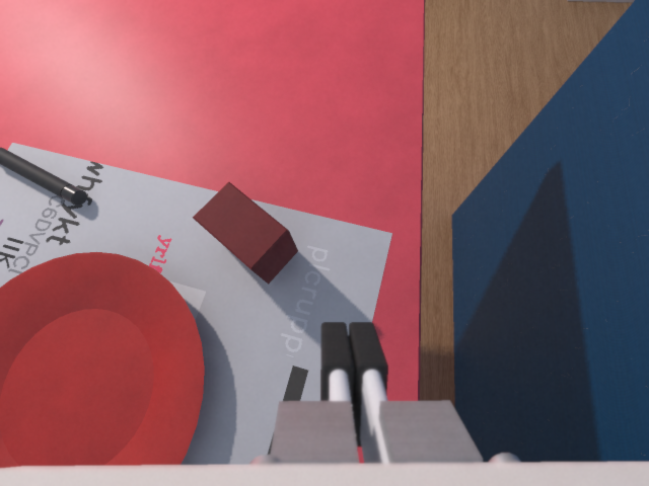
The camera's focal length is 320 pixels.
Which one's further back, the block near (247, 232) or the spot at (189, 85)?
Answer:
the spot at (189, 85)
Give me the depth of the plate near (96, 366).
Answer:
approx. 256 mm
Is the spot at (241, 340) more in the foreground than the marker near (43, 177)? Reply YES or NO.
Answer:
YES
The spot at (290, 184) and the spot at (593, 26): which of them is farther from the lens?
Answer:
the spot at (593, 26)
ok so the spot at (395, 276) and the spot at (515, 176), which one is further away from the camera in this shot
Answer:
the spot at (515, 176)
